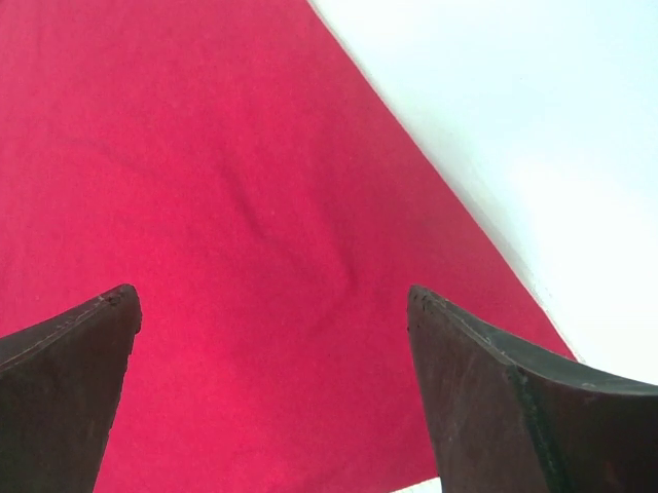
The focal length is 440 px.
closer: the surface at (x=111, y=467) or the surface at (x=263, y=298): the surface at (x=263, y=298)
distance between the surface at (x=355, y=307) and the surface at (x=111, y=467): 22.0 centimetres
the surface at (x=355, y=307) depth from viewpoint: 23.8 centimetres
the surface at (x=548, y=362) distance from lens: 8.6 centimetres
